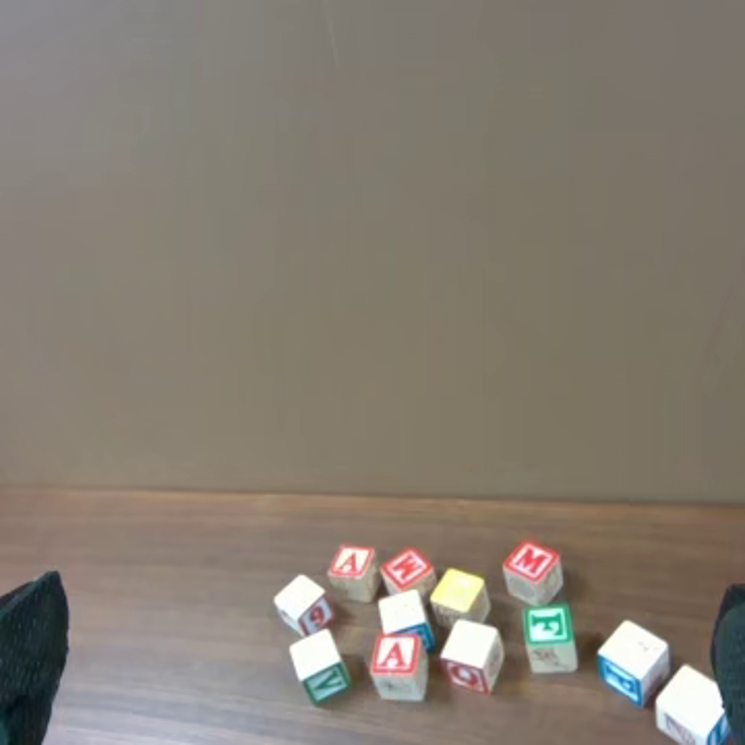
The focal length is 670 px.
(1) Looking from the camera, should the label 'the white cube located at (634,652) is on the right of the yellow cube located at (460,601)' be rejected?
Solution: No.
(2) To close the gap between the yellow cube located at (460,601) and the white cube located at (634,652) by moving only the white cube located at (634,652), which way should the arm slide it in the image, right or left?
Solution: Left.
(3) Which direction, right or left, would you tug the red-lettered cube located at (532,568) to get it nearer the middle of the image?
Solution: Left.
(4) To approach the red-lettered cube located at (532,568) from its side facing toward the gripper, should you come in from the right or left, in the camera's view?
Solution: Left.
